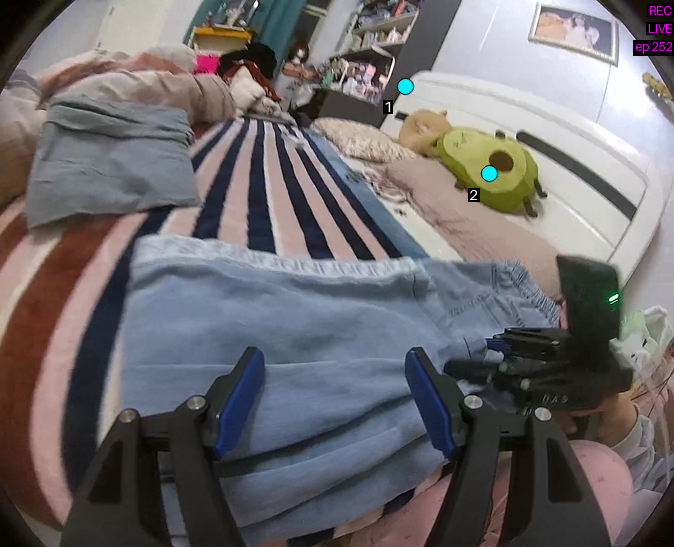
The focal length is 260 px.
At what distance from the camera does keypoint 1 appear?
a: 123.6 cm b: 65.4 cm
a
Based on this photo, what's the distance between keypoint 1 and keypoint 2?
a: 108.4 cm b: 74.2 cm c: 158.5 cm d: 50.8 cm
a
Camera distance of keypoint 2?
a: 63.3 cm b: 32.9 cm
a
